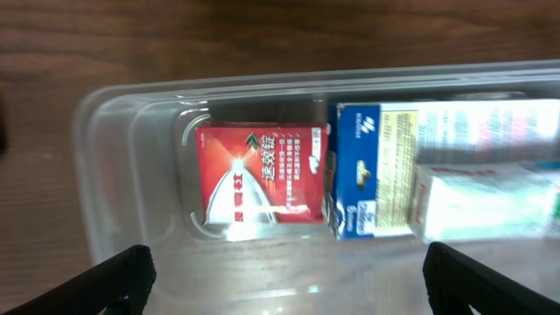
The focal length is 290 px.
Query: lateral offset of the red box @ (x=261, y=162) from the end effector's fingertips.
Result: To be in line with the red box, the fingertips should slide 1.3 centimeters left.
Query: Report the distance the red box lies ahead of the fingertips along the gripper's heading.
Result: Only counting the approach direction, the red box is forward of the fingertip plane by 9.7 centimeters.
